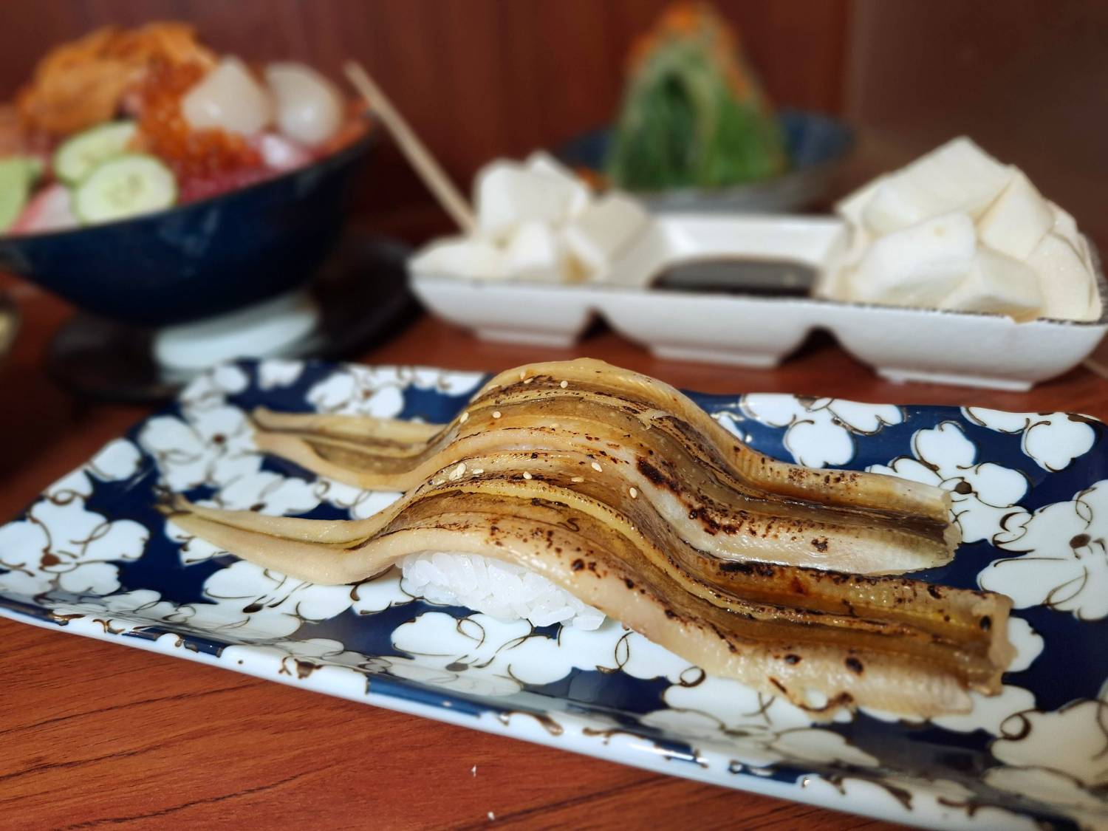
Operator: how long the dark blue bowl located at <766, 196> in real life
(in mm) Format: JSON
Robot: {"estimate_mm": 115}
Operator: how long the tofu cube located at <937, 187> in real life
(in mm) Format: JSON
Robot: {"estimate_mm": 47}
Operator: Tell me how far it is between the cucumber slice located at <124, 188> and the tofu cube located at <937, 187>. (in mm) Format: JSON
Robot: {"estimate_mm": 257}
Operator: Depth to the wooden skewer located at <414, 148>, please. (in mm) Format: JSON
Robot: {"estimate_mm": 428}
